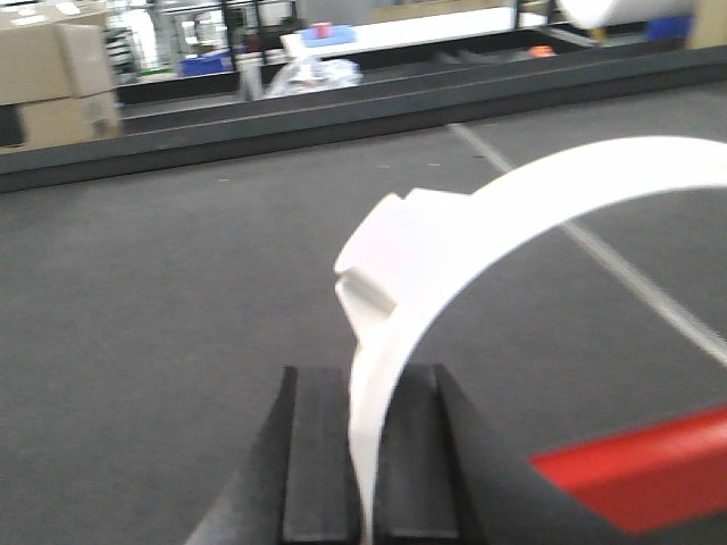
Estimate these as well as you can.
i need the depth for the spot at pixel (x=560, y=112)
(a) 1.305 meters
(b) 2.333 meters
a
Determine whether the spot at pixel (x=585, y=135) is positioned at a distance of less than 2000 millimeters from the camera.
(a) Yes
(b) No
a
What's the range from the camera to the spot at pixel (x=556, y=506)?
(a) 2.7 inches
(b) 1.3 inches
a
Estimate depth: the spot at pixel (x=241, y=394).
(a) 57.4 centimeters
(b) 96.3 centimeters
a
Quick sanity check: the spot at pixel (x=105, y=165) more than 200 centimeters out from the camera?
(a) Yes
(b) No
b
